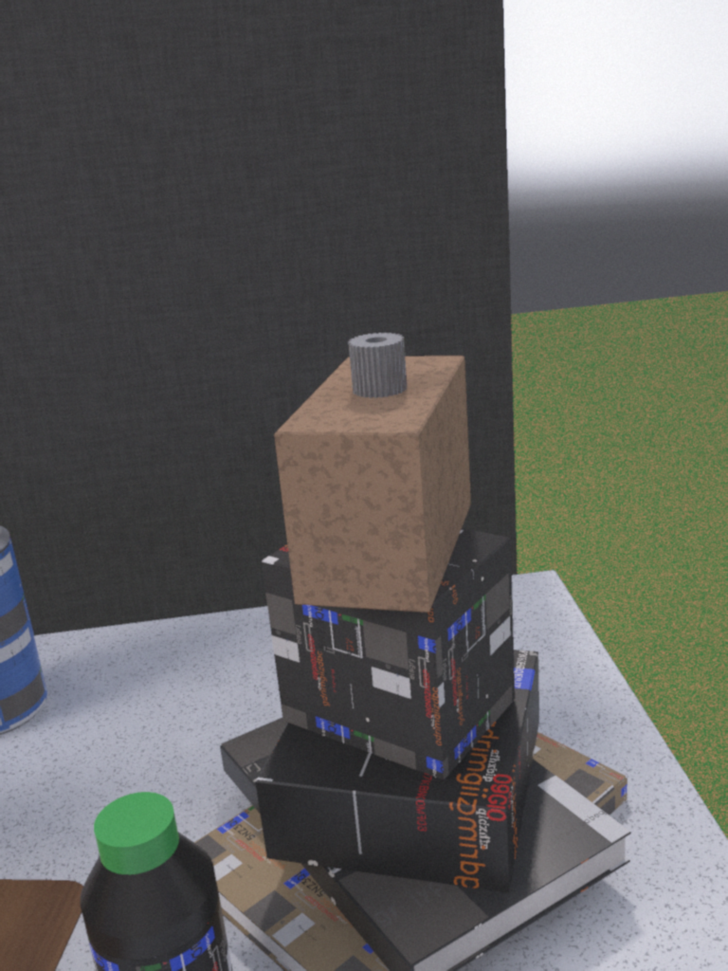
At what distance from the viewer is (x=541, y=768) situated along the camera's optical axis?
1.623ft

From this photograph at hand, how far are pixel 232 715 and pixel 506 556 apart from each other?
25.1 centimetres

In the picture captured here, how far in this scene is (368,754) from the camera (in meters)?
0.445

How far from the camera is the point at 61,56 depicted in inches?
28.68

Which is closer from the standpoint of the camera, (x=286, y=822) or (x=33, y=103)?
(x=286, y=822)

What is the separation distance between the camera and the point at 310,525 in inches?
15.06

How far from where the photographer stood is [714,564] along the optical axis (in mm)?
2409

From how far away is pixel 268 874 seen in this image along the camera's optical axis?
1.532ft

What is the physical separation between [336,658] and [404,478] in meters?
0.109

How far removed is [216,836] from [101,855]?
13.2cm

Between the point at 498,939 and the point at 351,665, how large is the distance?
131mm

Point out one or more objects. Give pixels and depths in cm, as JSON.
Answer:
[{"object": "bottle", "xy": [152, 893], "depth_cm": 36.6}, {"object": "gear", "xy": [377, 365], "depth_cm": 39.4}]

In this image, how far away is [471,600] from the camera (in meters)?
0.418

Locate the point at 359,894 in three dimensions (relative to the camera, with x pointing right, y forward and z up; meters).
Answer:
(-0.002, 0.428, -0.177)

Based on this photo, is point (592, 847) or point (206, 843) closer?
point (592, 847)

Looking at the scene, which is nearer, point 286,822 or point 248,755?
point 286,822

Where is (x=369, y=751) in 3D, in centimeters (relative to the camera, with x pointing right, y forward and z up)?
(0.2, 44.4, -11.9)

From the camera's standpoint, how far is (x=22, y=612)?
0.608 metres
